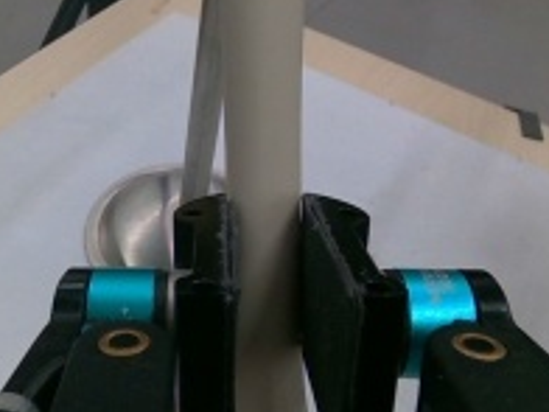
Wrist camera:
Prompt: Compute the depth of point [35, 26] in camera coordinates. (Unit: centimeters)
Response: 167.1 centimeters

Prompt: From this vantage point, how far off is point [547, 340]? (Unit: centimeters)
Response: 44.8 centimeters

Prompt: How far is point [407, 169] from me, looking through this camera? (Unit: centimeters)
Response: 54.6 centimeters

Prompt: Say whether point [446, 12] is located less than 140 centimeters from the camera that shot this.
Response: No

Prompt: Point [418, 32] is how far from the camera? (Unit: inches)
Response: 81.1 inches

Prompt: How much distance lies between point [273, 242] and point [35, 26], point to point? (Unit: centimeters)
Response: 179.5 centimeters

